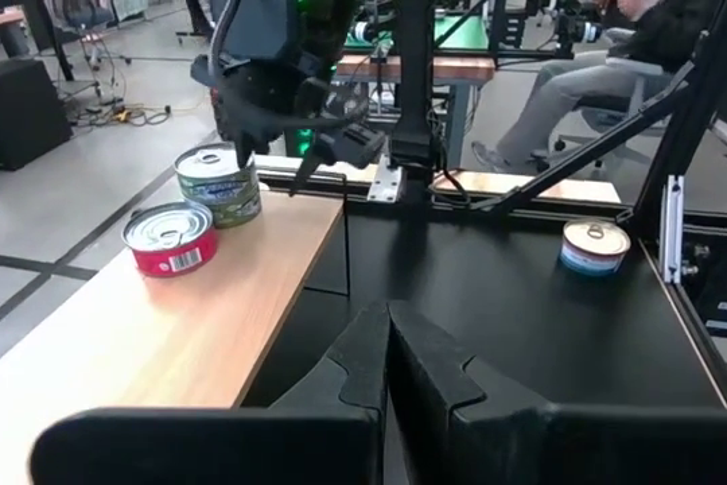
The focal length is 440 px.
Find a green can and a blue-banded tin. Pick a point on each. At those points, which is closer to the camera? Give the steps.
Green can: pixel (220, 185), depth ≈ 44.8 cm
Blue-banded tin: pixel (593, 245), depth ≈ 60.6 cm
Comparison: 44.8 < 60.6
Closer to the camera: green can
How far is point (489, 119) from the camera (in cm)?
313.9
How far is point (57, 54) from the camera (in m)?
3.98
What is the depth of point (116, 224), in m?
2.36
